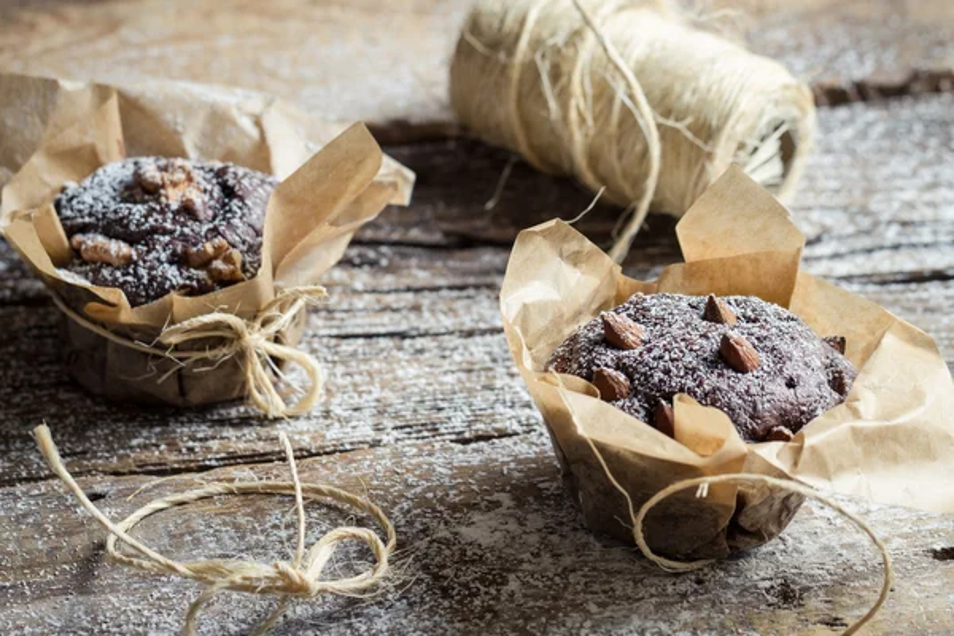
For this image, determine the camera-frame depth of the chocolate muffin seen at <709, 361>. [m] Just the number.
0.43
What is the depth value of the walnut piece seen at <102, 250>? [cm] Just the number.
48
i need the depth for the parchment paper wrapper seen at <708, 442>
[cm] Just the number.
40
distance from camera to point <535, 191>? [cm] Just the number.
61
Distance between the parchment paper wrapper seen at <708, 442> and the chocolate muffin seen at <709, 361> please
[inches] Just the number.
1
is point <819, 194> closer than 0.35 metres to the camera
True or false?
False
